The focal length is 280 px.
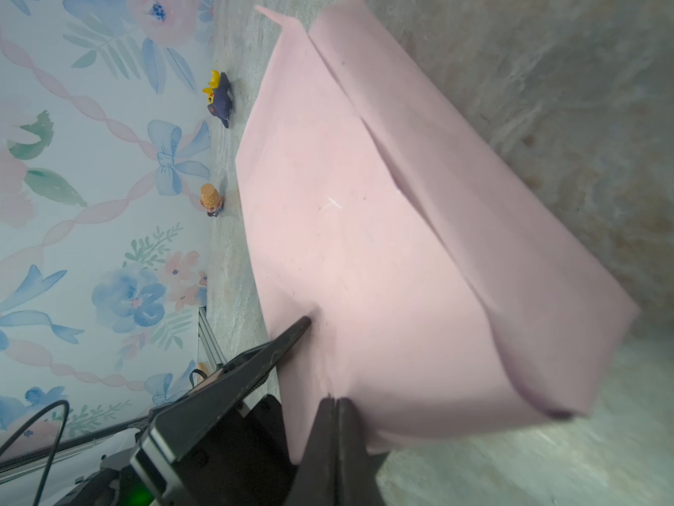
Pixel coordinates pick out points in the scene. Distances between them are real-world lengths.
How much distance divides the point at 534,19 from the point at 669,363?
0.14m

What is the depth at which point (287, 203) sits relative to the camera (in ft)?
0.52

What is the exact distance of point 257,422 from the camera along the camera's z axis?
0.543 ft

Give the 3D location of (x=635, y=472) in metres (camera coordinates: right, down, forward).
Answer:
(0.109, 0.075, 0.103)

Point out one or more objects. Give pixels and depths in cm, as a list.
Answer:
- paper (389, 245): 9.0 cm

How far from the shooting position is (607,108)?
106 mm

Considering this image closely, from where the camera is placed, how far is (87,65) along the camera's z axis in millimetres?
501

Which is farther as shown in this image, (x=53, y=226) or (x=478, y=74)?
(x=53, y=226)

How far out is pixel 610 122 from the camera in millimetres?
105

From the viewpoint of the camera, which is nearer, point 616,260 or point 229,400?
point 616,260

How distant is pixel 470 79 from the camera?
0.482 feet

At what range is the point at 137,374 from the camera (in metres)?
0.68

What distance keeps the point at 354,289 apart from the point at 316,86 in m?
0.09

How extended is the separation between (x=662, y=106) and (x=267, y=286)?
0.611ft

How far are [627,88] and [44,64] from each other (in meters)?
0.73

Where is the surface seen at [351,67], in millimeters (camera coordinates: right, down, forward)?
(6, -68, 112)

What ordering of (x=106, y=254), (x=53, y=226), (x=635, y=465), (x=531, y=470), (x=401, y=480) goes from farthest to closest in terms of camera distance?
(x=106, y=254), (x=53, y=226), (x=401, y=480), (x=531, y=470), (x=635, y=465)

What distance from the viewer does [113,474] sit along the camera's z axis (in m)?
0.20
